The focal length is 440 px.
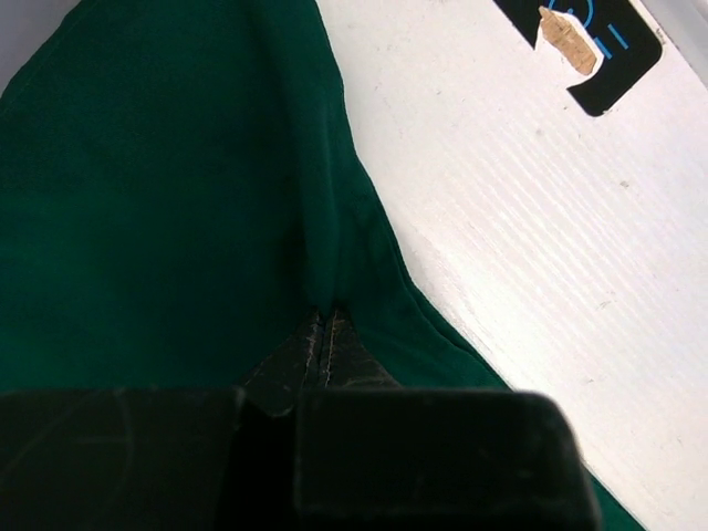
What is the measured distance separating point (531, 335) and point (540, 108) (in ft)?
0.26

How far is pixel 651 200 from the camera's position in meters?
0.15

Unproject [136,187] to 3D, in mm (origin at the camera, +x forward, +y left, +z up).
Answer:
(138, 67, 26)

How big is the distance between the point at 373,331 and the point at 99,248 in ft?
0.31

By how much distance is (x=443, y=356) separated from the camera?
5.98 inches

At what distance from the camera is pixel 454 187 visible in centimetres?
14.8

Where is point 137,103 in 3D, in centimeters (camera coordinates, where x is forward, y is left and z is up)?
(13.3, 6.4, 5.1)

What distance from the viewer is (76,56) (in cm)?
13.0

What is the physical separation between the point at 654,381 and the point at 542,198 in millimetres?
83

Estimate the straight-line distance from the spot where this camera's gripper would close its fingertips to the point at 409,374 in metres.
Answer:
0.03

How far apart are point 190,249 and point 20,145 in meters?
0.06

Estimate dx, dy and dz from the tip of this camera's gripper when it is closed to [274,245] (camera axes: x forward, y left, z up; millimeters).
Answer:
(-7, 18, 25)

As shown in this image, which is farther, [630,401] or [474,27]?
[630,401]

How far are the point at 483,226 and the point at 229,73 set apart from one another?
0.10 metres

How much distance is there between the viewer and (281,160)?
0.455ft

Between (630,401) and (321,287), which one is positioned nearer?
(321,287)

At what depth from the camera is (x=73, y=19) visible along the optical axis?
0.13 meters

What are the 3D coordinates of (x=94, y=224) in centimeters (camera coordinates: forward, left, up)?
(13.9, 8.1, 1.5)

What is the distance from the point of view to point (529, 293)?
0.506 ft

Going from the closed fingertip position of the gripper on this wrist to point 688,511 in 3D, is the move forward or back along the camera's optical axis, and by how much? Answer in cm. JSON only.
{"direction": "forward", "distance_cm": 2.2}

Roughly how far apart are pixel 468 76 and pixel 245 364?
4.82 inches

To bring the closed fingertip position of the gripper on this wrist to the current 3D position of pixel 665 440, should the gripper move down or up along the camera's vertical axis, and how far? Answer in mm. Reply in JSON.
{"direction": "down", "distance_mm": 50}

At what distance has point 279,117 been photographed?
0.447 feet

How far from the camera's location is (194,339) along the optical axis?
147mm
